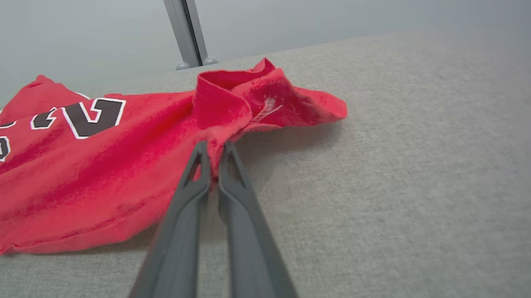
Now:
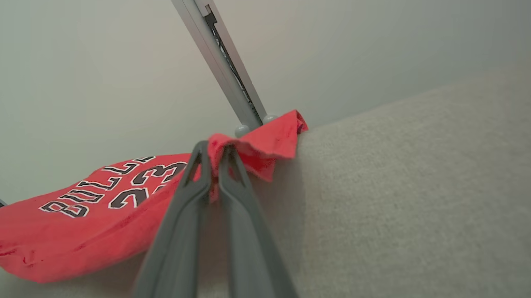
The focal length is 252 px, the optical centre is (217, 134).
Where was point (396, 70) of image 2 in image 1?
[317, 38]
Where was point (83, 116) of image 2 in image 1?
[16, 23]
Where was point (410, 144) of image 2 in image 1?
[305, 63]
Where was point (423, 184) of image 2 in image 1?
[305, 81]
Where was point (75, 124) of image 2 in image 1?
[5, 30]
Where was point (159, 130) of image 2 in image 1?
[100, 53]
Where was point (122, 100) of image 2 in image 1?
[65, 13]
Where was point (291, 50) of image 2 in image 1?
out of view
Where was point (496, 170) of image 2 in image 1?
[348, 76]
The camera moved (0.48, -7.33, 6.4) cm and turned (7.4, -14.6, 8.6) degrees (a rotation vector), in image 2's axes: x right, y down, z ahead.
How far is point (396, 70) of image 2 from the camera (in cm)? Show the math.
Same point in image 1: (317, 38)
Lens distortion: small
Without the rotation = (317, 38) rotated by (-7.4, 14.6, -8.6) degrees = (379, 43)
Shift in y = 43 - 70 = -27 px
Pixels from centre = 43 - 134 = -91 px
Depth = (focal length × move down - pixels from centre × move ahead) / shift = (252 × (-7.33) - (-91) × 6.4) / (-27) = (-1847.16 - (-582.4)) / (-27) = -1264.76 / (-27) = 46.8 cm
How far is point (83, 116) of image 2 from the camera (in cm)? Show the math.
Same point in image 1: (16, 23)
Lens distortion: too large to triangulate
Estimated depth ≈ 64.4 cm
